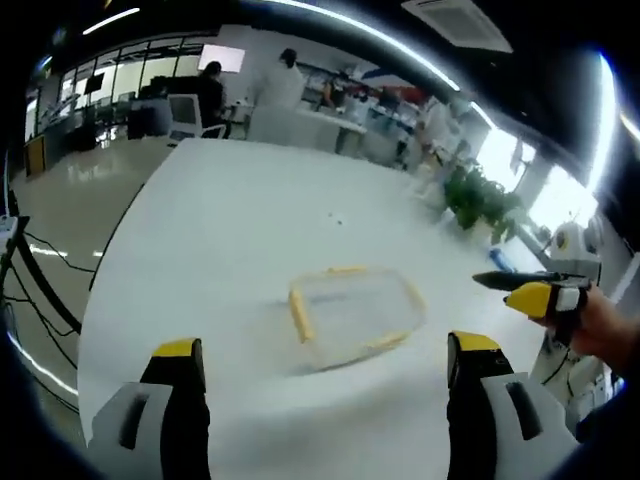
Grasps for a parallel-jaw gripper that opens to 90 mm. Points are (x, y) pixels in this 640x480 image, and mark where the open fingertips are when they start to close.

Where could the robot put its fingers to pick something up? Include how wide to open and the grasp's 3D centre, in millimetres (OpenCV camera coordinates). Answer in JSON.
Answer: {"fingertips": [[397, 299], [421, 297]], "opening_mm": 63, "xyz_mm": [157, 110, 366]}

